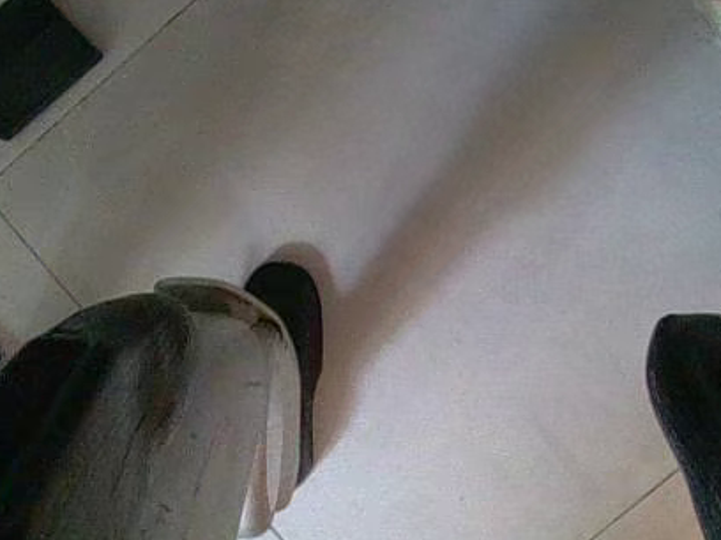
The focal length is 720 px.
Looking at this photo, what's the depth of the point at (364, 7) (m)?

0.594 m

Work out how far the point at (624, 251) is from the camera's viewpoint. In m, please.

0.605 m

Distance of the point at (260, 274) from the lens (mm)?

608 mm

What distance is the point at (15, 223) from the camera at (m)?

0.623 m

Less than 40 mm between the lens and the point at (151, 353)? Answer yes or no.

No

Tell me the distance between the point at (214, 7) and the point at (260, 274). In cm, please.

22.6 cm

